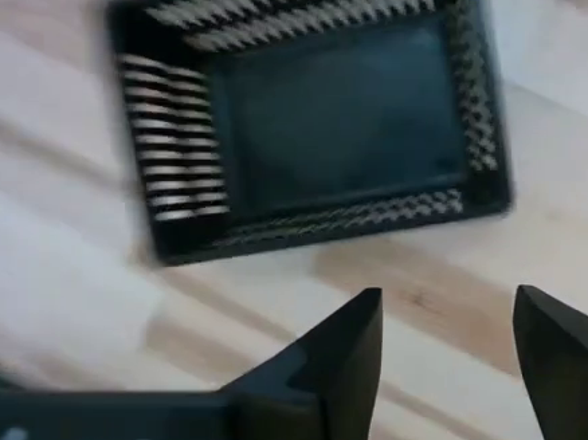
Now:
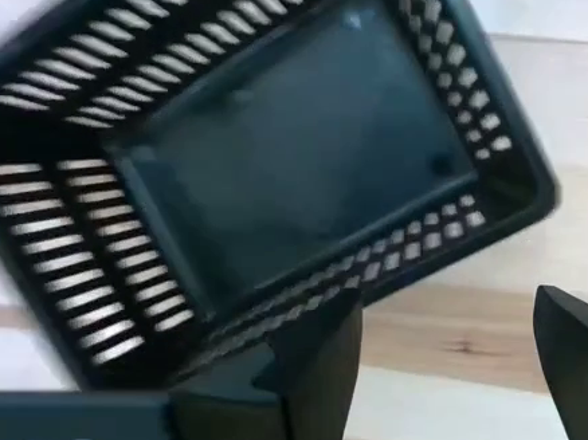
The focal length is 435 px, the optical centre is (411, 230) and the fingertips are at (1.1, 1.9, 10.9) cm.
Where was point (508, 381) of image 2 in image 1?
[438, 334]
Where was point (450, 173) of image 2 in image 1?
[447, 169]
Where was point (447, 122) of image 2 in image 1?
[458, 133]
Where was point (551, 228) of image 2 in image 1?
[499, 230]
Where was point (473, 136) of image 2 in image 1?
[472, 149]
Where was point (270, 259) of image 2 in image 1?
[293, 188]
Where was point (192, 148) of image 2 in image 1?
[264, 89]
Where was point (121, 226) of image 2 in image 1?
[200, 127]
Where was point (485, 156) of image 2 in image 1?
[475, 165]
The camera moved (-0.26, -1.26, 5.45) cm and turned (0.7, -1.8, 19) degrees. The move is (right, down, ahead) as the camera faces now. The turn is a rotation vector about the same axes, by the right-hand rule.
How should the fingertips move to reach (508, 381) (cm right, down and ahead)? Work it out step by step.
Same point in image 1: (438, 334)
Lens distortion: small
With the camera's turn undone = (438, 334) rotated by (-0.7, 1.8, -19) degrees = (485, 323)
Disparity in y = 323 - 381 = -58 px
Pixels from centre = 323 - 230 = 93 px
Depth = (focal length × move down - pixels from centre × move ahead) / disparity = (435 × (-1.26) - 93 × 5.45) / (-58) = (-548.1 - 506.85) / (-58) = -1054.95 / (-58) = 18.2 cm
Right of the camera = (x - centre x) × depth / focal length = (508 - 411) × 18.2 / 435 = 4.1 cm
Down from the camera = (y - centre y) × depth / focal length = (381 - 230) × 18.2 / 435 = 6.3 cm
From the fingertips = (right, down, depth) - fingertips = (4.1, 6.3, 18.2) - (1.1, 1.9, 10.9) = (3.0, 4.4, 7.3) cm
Between the fingers? no
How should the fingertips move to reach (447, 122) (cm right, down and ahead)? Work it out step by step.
Same point in image 1: (458, 133)
Lens distortion: small
With the camera's turn undone = (458, 133) rotated by (-0.7, 1.8, -19) degrees = (438, 126)
Disparity in x = 438 - 447 = -9 px, too small to triangulate
Estimated depth ≈ 16.5 cm
Right of the camera = (x - centre x) × depth / focal length = (447 - 411) × 16.5 / 435 = 1.4 cm
Down from the camera = (y - centre y) × depth / focal length = (122 - 230) × 16.5 / 435 = -4.1 cm
From the fingertips = (right, down, depth) - fingertips = (1.4, -4.1, 16.5) - (1.1, 1.9, 10.9) = (0.3, -6.0, 5.6) cm
Between the fingers? no
